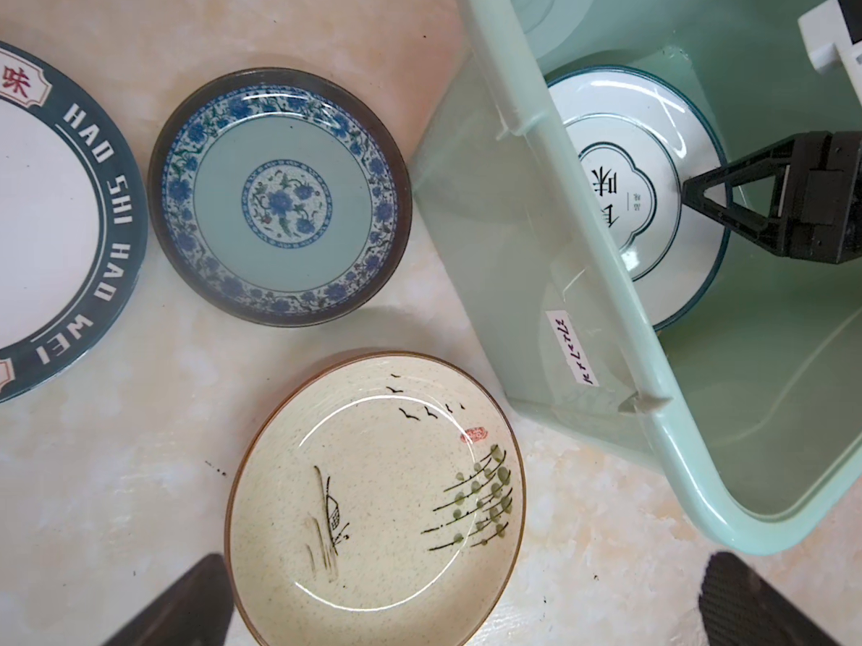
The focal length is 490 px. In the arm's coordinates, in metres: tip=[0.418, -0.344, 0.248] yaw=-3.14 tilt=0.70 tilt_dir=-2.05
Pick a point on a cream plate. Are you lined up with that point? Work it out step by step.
Cream plate: at (379, 519)
Where the gripper would land if lowered vertically: (331, 439)
Error right in the image ≈ 0.032 m
Error up in the image ≈ -0.048 m
Image right, in the arm's axes = (cos(yaw), sin(yaw)) = (cos(-3.14), sin(-3.14)) = (-1.000, -0.002)
Image up, in the arm's axes = (-sin(yaw), cos(yaw)) = (0.002, -1.000)
Move = error right * image right + error up * image up = 0.032 * (-1.000, -0.002) + (-0.048) * (0.002, -1.000) = (-0.032, 0.048) m
Target = tip + move = (0.418, -0.344) + (-0.032, 0.048) = (0.386, -0.296) m
Length of the move = sqrt((-0.032)^2 + 0.048^2) = 0.058 m
Lined up (within 0.02 m)? 0.058 >= 0.02, so no
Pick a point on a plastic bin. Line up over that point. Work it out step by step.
Plastic bin: at (488, 38)
Where the gripper would land if lowered vertically: (331, 439)
Error right in the image ≈ 0.023 m
Error up in the image ≈ 0.139 m
Image right, in the arm's axes = (cos(yaw), sin(yaw)) = (cos(-3.14), sin(-3.14)) = (-1.000, -0.002)
Image up, in the arm's axes = (-sin(yaw), cos(yaw)) = (0.002, -1.000)
Move = error right * image right + error up * image up = 0.023 * (-1.000, -0.002) + 0.139 * (0.002, -1.000) = (-0.023, -0.139) m
Target = tip + move = (0.418, -0.344) + (-0.023, -0.139) = (0.395, -0.483) m
Length of the move = sqrt((-0.023)^2 + (-0.139)^2) = 0.141 m
Lined up already (within 0.02 m)? 0.141 >= 0.02, so no
